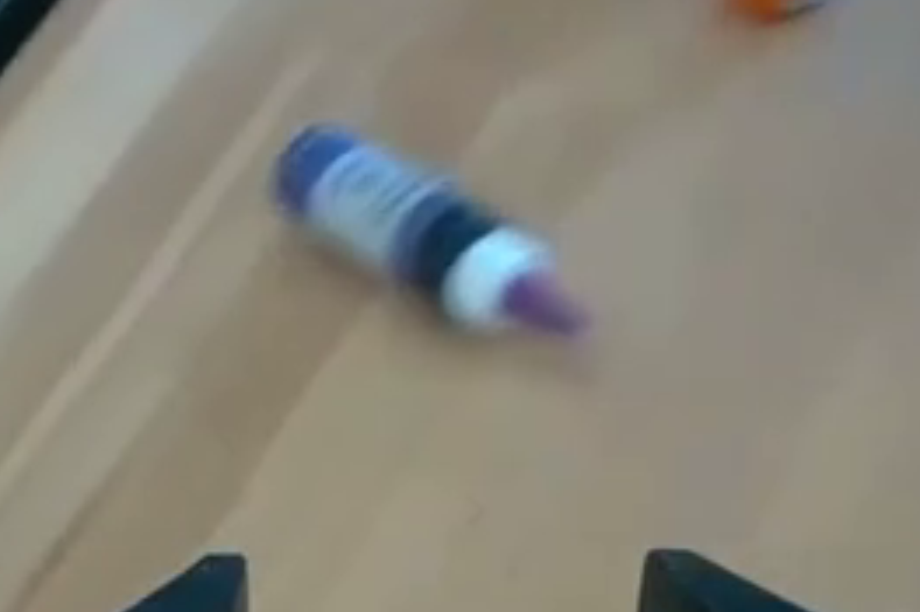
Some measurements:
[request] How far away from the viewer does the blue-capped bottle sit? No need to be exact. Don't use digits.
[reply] Thirty-five centimetres
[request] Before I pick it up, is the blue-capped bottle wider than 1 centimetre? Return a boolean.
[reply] True
